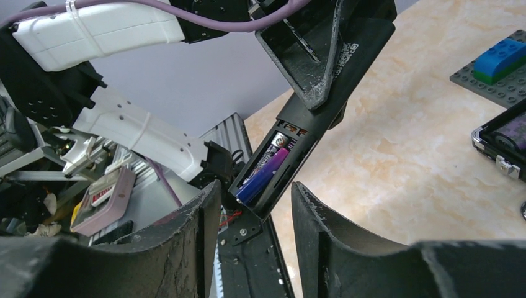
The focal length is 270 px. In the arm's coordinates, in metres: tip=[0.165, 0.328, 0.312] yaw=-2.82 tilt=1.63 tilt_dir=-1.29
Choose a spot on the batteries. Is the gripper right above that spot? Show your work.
Batteries: at (265, 176)
Where the gripper would land: (271, 203)
Gap right in the image: about 0.000 m
Gap up in the image: about 0.016 m
Image right, in the arm's axes = (cos(yaw), sin(yaw)) = (cos(-2.82), sin(-2.82)) = (-0.949, -0.316)
Image up, in the arm's axes = (-sin(yaw), cos(yaw)) = (0.316, -0.949)
Move = gap right * image right + gap up * image up = 0.000 * (-0.949, -0.316) + 0.016 * (0.316, -0.949) = (0.005, -0.015) m
Target = tip + move = (0.165, 0.328) + (0.005, -0.015) = (0.170, 0.313) m
Length of the move = sqrt(0.005^2 + (-0.015)^2) = 0.016 m
Lined up (within 0.02 m)? 0.016 < 0.02, so yes
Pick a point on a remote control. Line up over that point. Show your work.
Remote control: at (313, 114)
Where the gripper would land: (271, 203)
Gap right in the image: about 0.039 m
Gap up in the image: about 0.044 m
Image right, in the arm's axes = (cos(yaw), sin(yaw)) = (cos(-2.82), sin(-2.82)) = (-0.949, -0.316)
Image up, in the arm's axes = (-sin(yaw), cos(yaw)) = (0.316, -0.949)
Move = gap right * image right + gap up * image up = 0.039 * (-0.949, -0.316) + 0.044 * (0.316, -0.949) = (-0.023, -0.054) m
Target = tip + move = (0.165, 0.328) + (-0.023, -0.054) = (0.142, 0.274) m
Length of the move = sqrt((-0.023)^2 + (-0.054)^2) = 0.059 m
Already lined up (within 0.02 m)? 0.059 >= 0.02, so no
